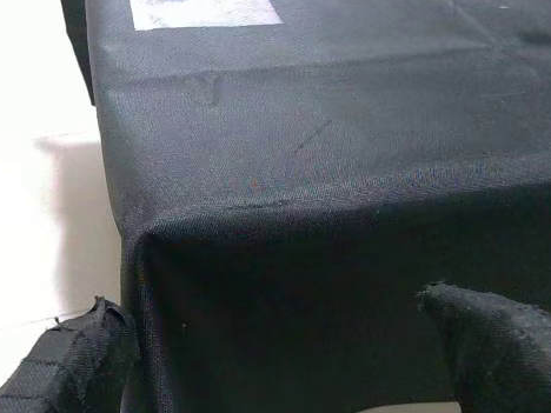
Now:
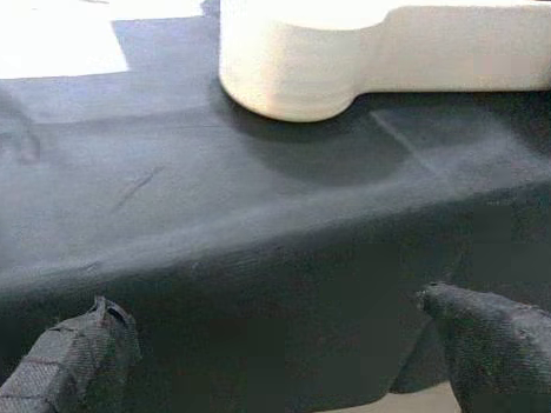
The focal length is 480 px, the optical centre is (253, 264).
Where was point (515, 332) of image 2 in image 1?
on the gripper
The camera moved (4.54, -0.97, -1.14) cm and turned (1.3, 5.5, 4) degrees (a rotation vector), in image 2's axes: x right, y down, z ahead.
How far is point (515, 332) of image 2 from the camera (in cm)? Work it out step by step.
Match in image 1: it moves with the camera, so can't triangulate
Depth: about 7.7 cm
